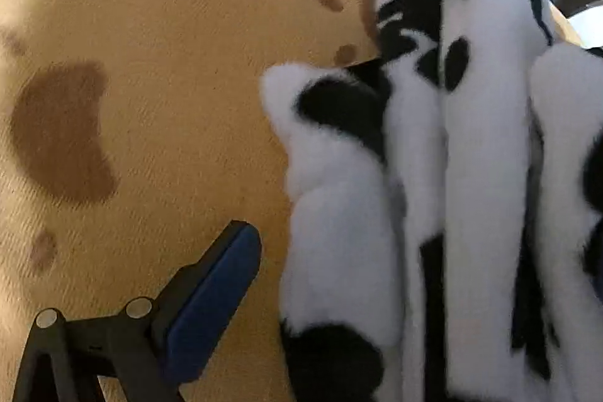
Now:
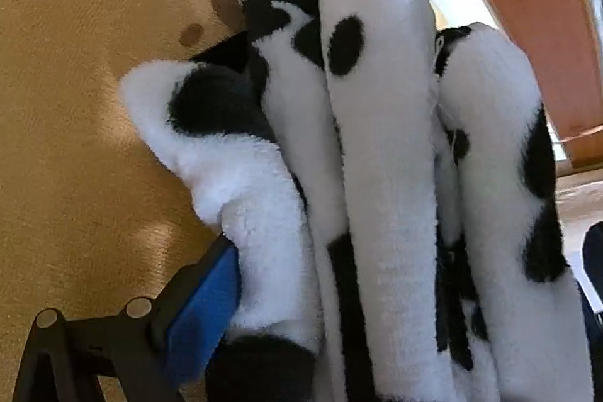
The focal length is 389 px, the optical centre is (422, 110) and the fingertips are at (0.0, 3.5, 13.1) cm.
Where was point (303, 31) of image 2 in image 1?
[427, 55]
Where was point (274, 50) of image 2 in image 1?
[400, 72]
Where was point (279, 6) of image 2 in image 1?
[408, 34]
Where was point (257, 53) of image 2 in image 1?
[384, 74]
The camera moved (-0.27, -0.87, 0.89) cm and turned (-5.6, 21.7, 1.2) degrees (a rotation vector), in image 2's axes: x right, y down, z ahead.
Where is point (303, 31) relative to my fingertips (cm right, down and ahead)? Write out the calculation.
Match in image 1: (427, 55)
Lens distortion: too large to triangulate
Depth by eye ≈ 11.3 cm
Right of the camera ≈ -3.6 cm
Down from the camera ≈ -2.4 cm
From the fingertips = (right, down, depth) - fingertips = (-3.6, -2.4, 11.3) - (0.0, 3.5, 13.1) = (-3.6, -5.9, -1.8) cm
Is that point where the fingertips would close? no
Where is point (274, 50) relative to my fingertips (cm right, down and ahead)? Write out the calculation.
Match in image 1: (400, 72)
Lens distortion: too large to triangulate
Depth by eye ≈ 11.1 cm
Right of the camera ≈ -4.5 cm
Down from the camera ≈ -1.8 cm
From the fingertips = (right, down, depth) - fingertips = (-4.5, -1.8, 11.1) - (0.0, 3.5, 13.1) = (-4.5, -5.3, -2.0) cm
Is that point where the fingertips would close? no
